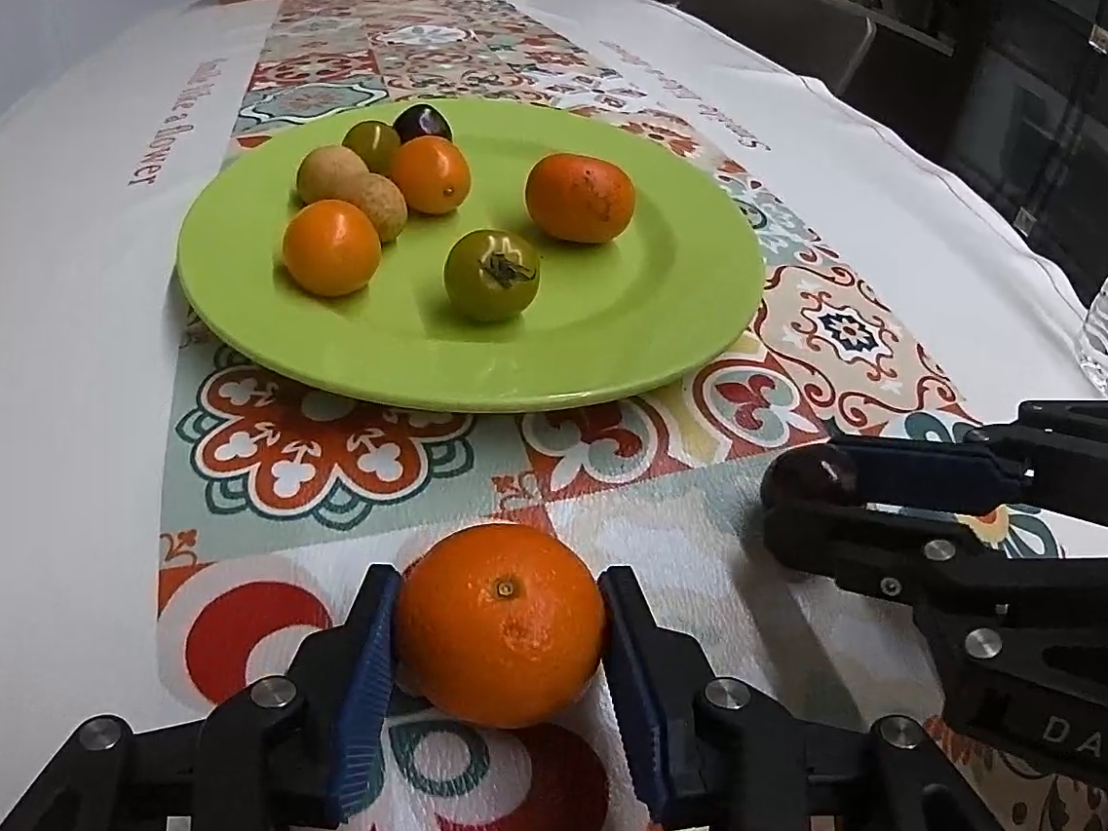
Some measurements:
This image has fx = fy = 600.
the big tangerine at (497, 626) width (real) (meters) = 0.036
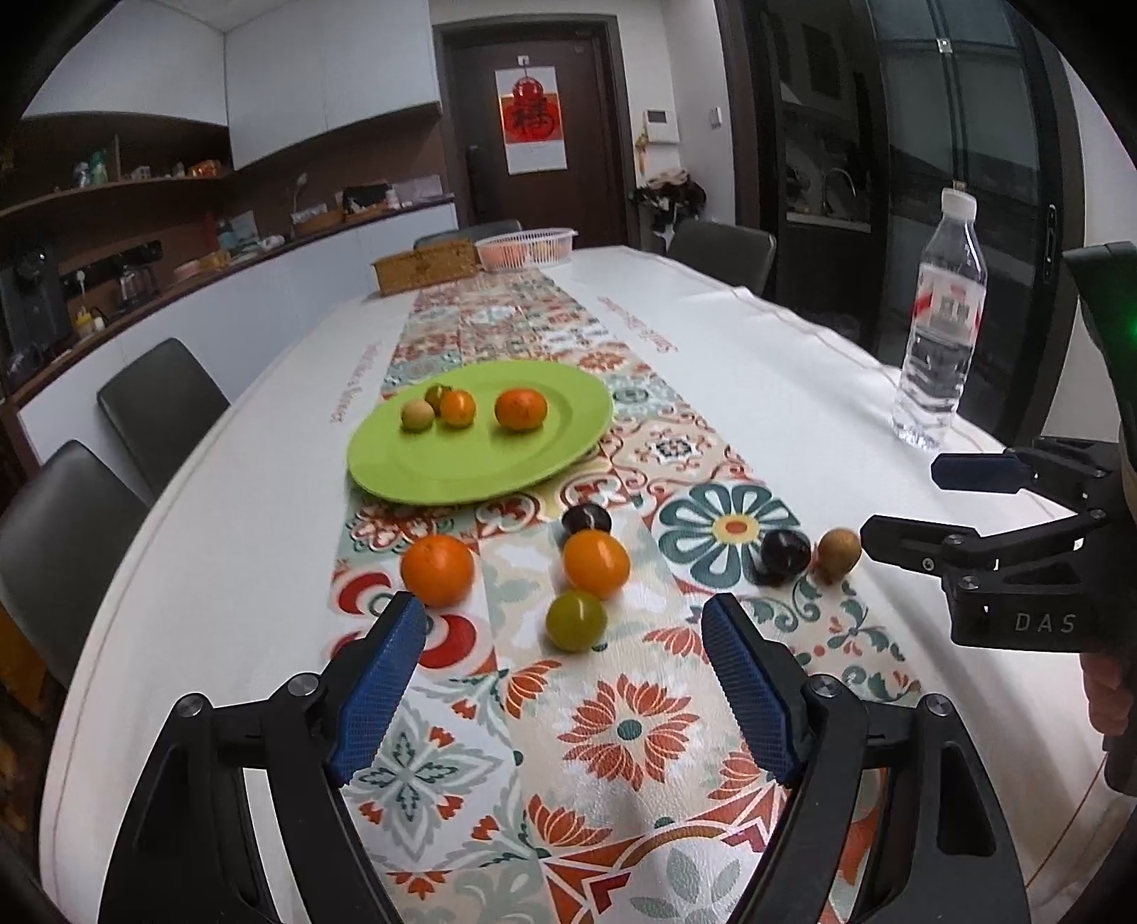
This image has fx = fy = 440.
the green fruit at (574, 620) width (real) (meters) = 0.027
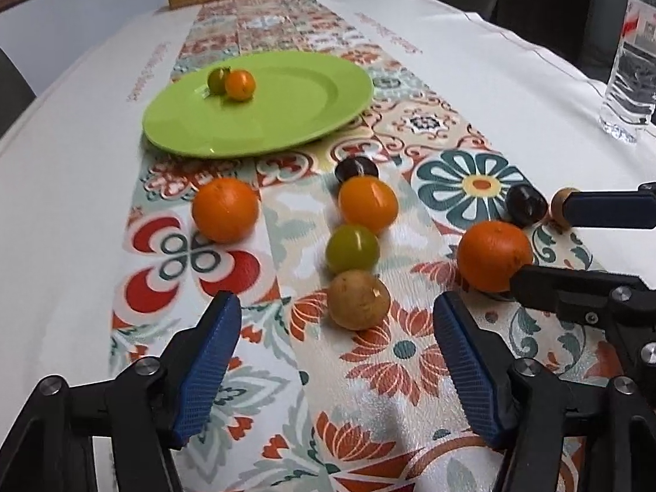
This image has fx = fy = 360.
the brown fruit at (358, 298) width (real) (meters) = 0.028
